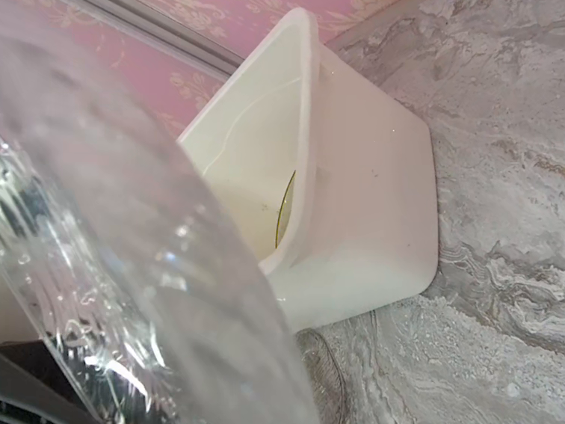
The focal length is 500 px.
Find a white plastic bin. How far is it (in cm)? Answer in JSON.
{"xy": [348, 150], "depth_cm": 41.5}
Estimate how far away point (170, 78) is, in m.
0.854
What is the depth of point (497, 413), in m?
0.396
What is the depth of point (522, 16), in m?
0.474
